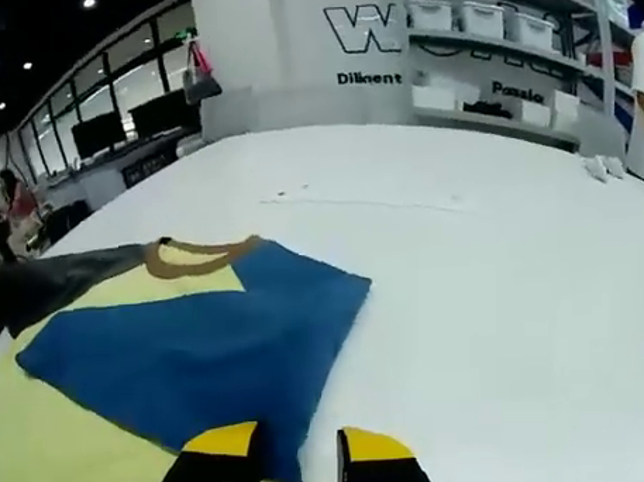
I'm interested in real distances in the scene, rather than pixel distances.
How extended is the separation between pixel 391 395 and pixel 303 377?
0.05 m

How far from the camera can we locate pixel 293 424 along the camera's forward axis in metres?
0.12

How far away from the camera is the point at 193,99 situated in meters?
2.17

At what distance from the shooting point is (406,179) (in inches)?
16.22

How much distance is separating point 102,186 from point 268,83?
1507 mm

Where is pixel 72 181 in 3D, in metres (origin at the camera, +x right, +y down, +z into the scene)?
(-1.969, -0.599, 1.757)

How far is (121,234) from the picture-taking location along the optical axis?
0.38m

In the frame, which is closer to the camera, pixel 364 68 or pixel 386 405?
pixel 386 405

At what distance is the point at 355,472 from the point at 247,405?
84 mm

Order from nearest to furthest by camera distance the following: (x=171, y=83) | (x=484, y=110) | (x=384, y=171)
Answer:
(x=384, y=171) → (x=484, y=110) → (x=171, y=83)

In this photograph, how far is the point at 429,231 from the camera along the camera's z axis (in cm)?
28.0

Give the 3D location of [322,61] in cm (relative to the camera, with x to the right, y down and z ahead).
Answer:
(4.0, -155.3, 222.2)

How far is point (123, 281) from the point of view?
0.26m

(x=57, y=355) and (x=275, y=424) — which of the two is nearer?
(x=275, y=424)

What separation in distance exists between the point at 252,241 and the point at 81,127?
2835mm

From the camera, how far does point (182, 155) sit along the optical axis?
1.97m

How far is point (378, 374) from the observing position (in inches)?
5.95

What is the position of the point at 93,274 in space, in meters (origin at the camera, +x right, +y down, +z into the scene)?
(-0.264, 0.027, 0.271)

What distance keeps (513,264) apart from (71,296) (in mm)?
456

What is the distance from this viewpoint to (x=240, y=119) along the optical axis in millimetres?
2098

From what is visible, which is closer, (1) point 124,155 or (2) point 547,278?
(2) point 547,278

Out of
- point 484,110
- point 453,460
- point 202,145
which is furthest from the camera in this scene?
point 202,145
